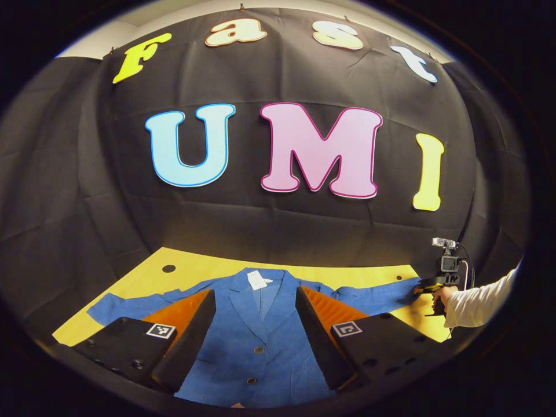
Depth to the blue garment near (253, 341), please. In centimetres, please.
34.0
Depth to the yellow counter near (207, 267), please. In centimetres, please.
65.3
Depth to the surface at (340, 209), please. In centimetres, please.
57.3
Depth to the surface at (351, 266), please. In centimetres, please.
66.3
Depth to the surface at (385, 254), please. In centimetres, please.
61.1
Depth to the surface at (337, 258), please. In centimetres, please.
65.3
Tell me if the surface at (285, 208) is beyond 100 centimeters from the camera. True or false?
False
